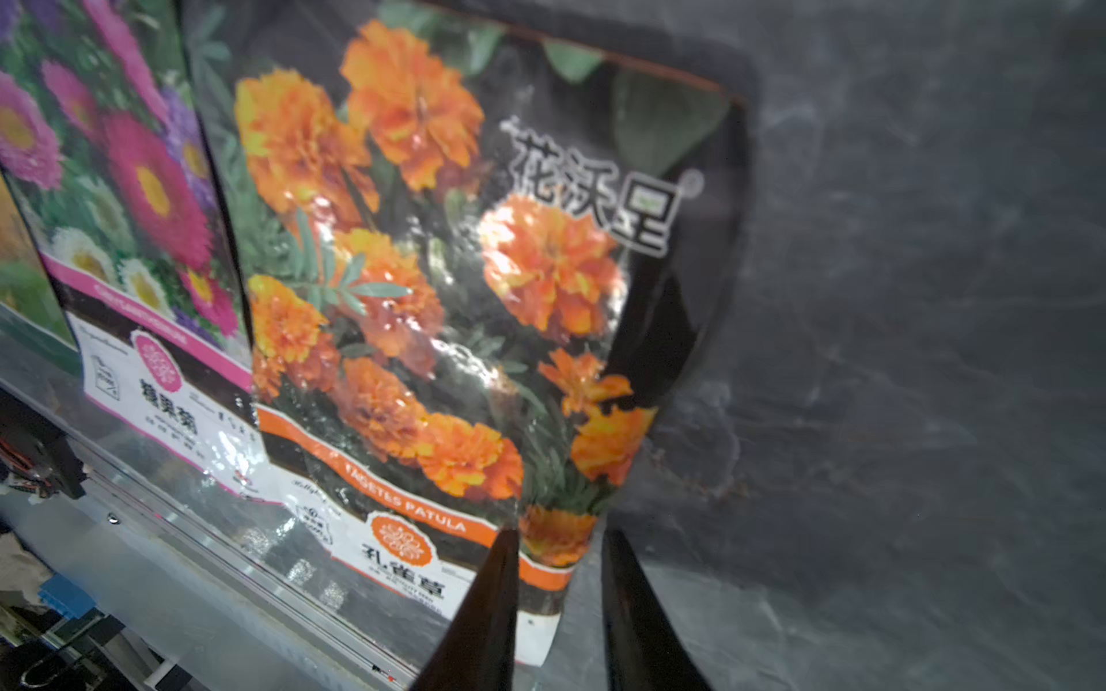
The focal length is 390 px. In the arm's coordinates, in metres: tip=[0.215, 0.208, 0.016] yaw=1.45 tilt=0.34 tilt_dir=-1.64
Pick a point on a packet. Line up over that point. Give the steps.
Packet: pixel (485, 185)
Spot straight below the gripper: (557, 557)
Gap right in the image ≈ -0.012 m
Gap up in the image ≈ 0.080 m
Image right, in the arm's axes = (cos(yaw), sin(yaw)) = (cos(1.45), sin(1.45)) = (0.121, 0.993)
Image up, in the arm's axes = (-sin(yaw), cos(yaw)) = (-0.993, 0.121)
Move = gap right * image right + gap up * image up = -0.012 * (0.121, 0.993) + 0.080 * (-0.993, 0.121) = (-0.081, -0.002) m
Target = tip + move = (0.215, 0.208) + (-0.081, -0.002) = (0.134, 0.206) m
Distance to move = sqrt((-0.081)^2 + (-0.002)^2) = 0.081 m
Lined up before the move (within 0.02 m)? 0.081 >= 0.02, so no
